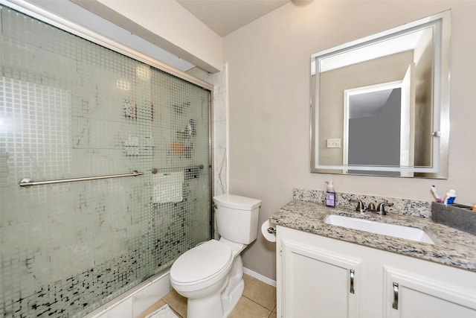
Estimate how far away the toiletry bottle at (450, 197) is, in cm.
88.8
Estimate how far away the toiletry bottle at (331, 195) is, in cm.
118.0
